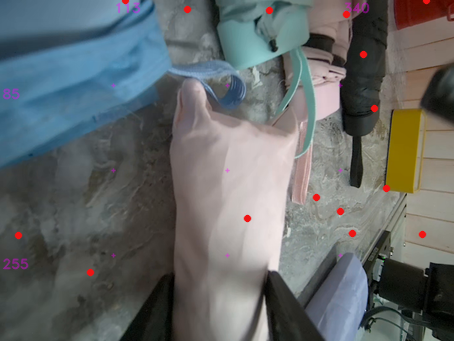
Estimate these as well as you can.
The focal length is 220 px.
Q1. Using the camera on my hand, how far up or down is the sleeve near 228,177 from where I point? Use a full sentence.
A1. The tool-frame vertical offset from the gripper line to the sleeve near 228,177 comes out to 4.8 cm up.

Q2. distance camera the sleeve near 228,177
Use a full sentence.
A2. The camera is separated from the sleeve near 228,177 by 7.6 cm.

